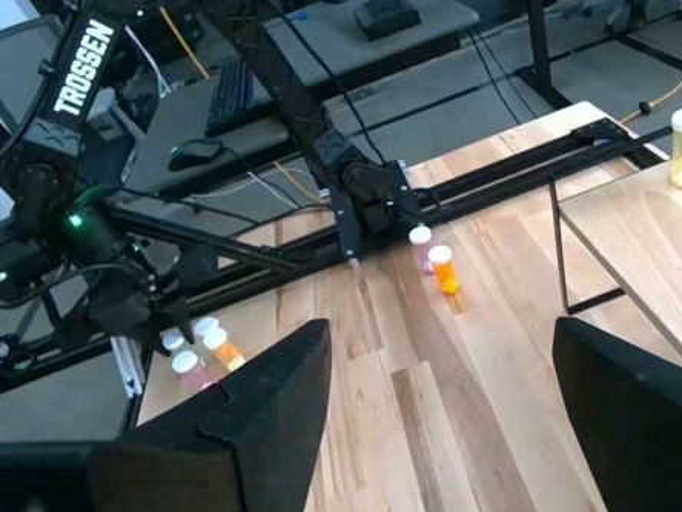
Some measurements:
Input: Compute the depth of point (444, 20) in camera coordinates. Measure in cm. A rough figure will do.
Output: 96 cm
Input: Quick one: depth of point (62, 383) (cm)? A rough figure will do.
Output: 218 cm
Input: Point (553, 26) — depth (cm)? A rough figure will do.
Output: 322 cm
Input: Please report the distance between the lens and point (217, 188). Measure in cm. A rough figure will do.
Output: 104 cm
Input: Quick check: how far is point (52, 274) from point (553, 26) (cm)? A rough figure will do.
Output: 356 cm
